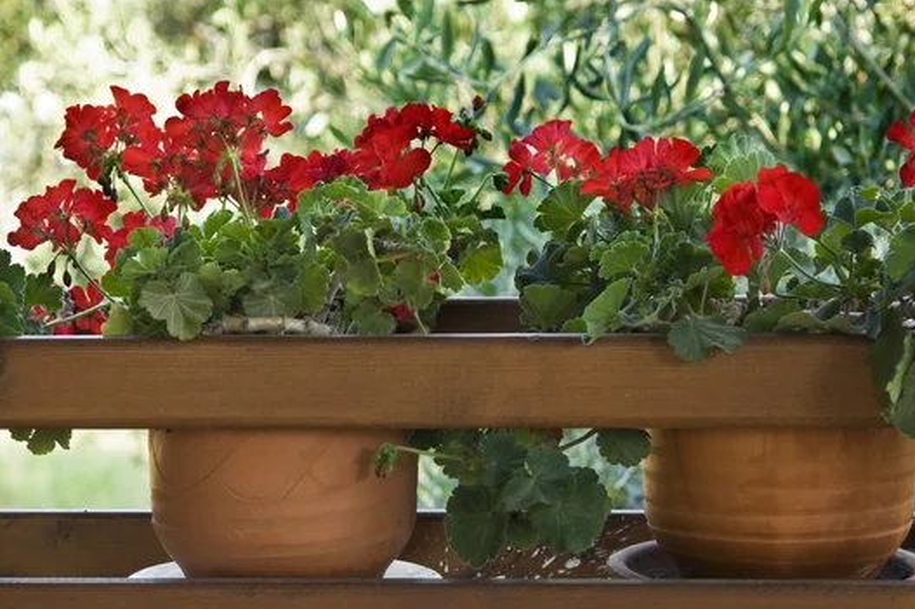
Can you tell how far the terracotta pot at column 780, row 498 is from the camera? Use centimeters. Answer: The estimated depth of the terracotta pot at column 780, row 498 from the camera is 155.4 centimeters.
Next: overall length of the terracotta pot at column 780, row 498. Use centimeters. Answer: The real-world length of the terracotta pot at column 780, row 498 comes to approximately 19.9 centimeters.
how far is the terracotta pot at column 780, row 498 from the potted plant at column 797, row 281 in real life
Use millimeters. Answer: The direct distance between the potted plant at column 797, row 281 and the terracotta pot at column 780, row 498 works out to 203 millimeters.
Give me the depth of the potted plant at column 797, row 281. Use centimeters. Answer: Along the camera's viewing axis, the potted plant at column 797, row 281 is 167.7 centimeters out.
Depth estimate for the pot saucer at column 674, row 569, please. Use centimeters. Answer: The estimated depth of the pot saucer at column 674, row 569 from the camera is 164.9 centimeters.
